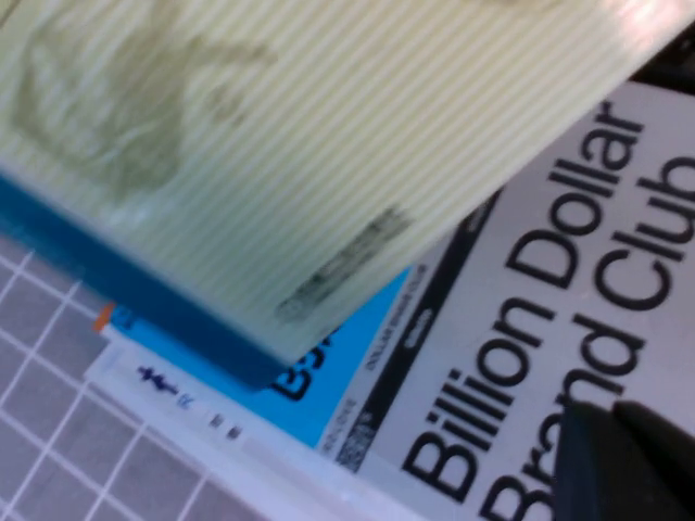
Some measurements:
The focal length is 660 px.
- Given the cyan cover at <358, 357> and the gridded bench at <45, 434>, return the one farther from the camera.
- The gridded bench sits farther back.
- Given point <577, 426> and point <623, 163>, return the one farther from the camera.
- Point <623, 163> sits farther back.
- Find the distance between the cyan cover at <358, 357> and point <231, 391>.
- The distance is about 53 millimetres.
